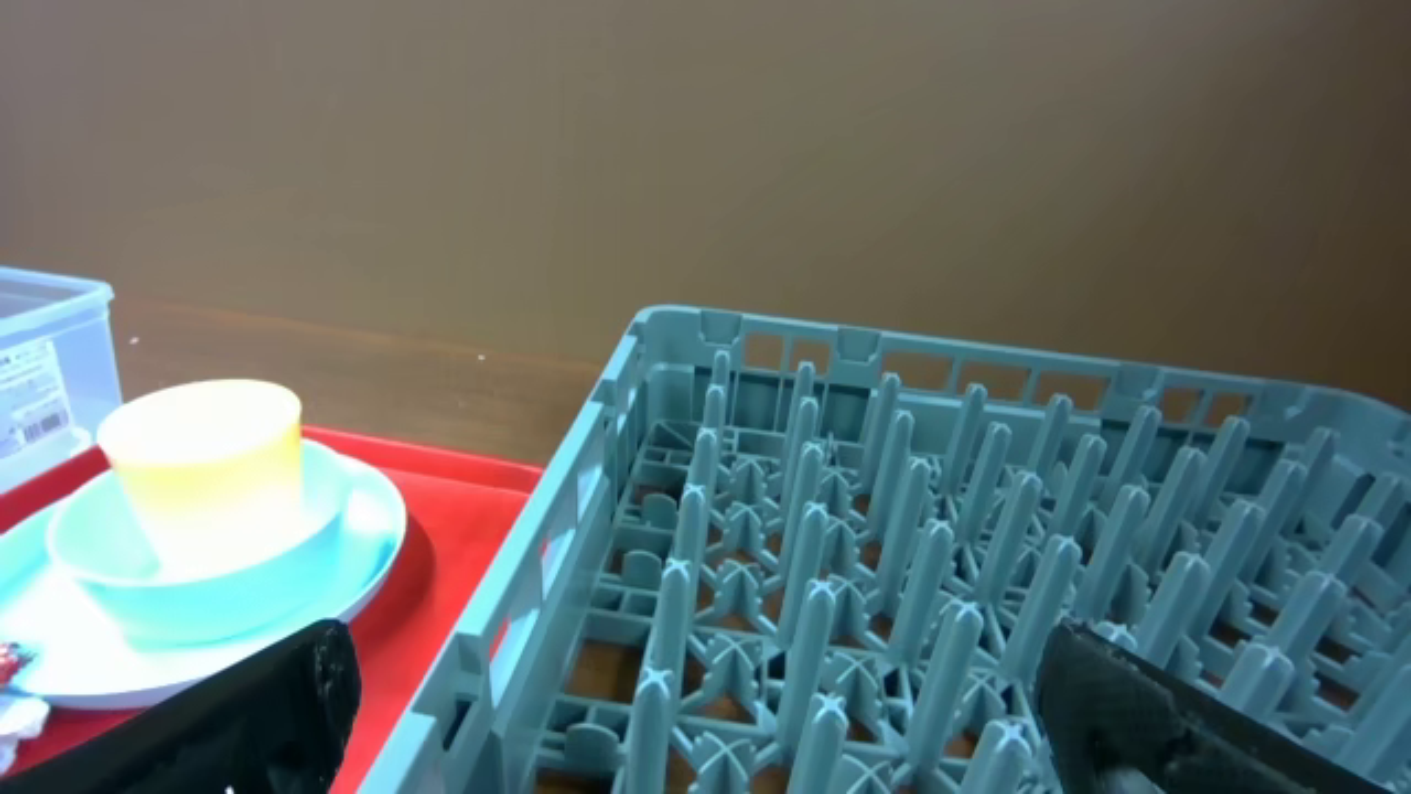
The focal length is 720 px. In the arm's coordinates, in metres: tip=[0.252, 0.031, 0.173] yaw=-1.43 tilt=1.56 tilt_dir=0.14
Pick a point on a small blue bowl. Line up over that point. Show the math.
Small blue bowl: at (223, 578)
Where the gripper would land: below the picture
Gap right in the picture ≈ -0.182 m
Gap up in the picture ≈ 0.159 m
Picture right, in the arm's axes = (cos(yaw), sin(yaw)) = (cos(-1.43), sin(-1.43)) = (0.140, -0.990)
Picture up, in the arm's axes = (-sin(yaw), cos(yaw)) = (0.990, 0.140)
Move = gap right × picture right + gap up × picture up = -0.182 × (0.140, -0.990) + 0.159 × (0.990, 0.140) = (0.132, 0.202) m
New position = tip + move = (0.252, 0.031) + (0.132, 0.202) = (0.384, 0.233) m
Length of the move = √(0.132² + 0.202²) = 0.241 m
Lined up before the move (within 0.02 m)? 0.241 ≥ 0.02, so no
